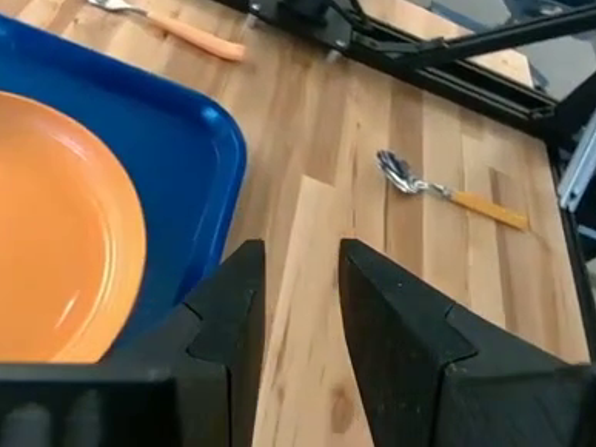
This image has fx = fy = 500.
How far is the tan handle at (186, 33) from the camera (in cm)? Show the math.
Real size ≈ 11.2 cm
Edges: (148, 19), (244, 56)
Apparent size = √((244 − 148)² + (56 − 19)²) = 103 px
Depth = focal length × real size ÷ apparent size = 500 × 11.2 ÷ 103 = 54.4 cm
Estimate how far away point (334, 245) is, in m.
0.46
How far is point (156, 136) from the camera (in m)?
0.46
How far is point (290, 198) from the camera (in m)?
0.47
